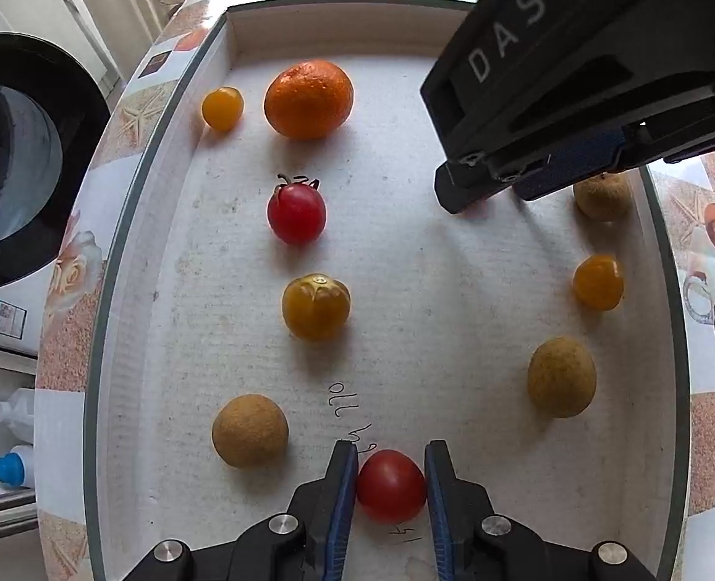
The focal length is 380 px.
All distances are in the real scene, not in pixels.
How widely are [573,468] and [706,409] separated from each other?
89mm

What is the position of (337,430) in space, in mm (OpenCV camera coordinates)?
(-7, 48, 124)

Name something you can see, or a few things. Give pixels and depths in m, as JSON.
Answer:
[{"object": "brown longan", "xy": [249, 430], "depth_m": 0.106}, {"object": "tomato", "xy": [392, 486], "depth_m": 0.100}]

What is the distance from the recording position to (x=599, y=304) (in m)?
0.125

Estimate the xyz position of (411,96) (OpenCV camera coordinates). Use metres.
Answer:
(0.025, -0.100, 0.175)

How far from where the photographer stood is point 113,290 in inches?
4.70

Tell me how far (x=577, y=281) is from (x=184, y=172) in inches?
7.02

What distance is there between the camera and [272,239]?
0.492 ft

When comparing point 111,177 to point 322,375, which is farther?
point 111,177

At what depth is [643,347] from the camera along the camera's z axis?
0.396 feet

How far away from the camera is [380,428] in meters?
0.124

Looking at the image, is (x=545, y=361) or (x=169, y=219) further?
(x=169, y=219)

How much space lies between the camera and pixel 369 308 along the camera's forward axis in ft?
0.453

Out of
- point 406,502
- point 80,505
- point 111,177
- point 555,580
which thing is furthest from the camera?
point 111,177

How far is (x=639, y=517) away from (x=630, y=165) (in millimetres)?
133

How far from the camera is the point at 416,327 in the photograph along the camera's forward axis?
13.5 centimetres

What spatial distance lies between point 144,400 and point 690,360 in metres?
0.247

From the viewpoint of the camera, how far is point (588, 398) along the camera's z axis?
4.10 inches
